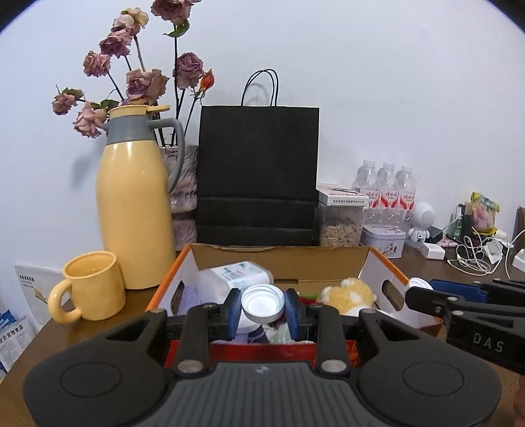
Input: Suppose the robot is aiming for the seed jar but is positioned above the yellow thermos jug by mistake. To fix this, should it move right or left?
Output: right
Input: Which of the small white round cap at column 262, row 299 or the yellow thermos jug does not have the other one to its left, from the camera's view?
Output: the yellow thermos jug
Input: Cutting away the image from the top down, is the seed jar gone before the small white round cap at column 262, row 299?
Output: yes
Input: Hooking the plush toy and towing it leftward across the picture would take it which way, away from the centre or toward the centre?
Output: toward the centre
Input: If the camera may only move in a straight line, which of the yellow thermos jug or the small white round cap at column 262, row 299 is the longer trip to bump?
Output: the yellow thermos jug
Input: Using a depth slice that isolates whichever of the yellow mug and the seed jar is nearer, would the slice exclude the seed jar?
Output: yes
